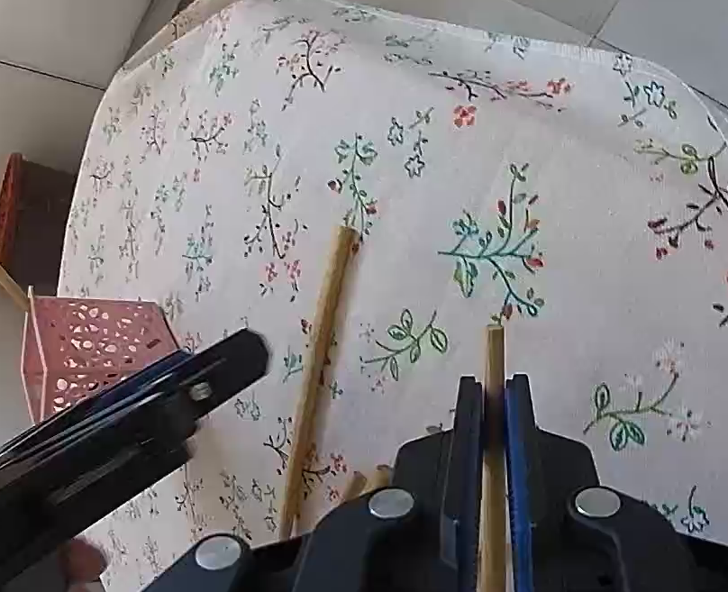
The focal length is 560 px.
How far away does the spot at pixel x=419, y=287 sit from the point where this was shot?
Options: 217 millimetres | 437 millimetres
217 millimetres
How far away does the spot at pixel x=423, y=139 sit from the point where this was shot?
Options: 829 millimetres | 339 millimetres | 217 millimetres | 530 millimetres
217 millimetres
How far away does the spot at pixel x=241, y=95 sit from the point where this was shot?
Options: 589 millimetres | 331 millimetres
331 millimetres
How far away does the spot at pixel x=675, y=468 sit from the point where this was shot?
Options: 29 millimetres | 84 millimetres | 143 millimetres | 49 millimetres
143 millimetres
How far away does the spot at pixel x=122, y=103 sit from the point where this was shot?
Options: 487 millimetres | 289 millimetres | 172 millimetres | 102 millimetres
487 millimetres
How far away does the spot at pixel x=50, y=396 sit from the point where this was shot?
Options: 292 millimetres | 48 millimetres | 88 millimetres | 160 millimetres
292 millimetres
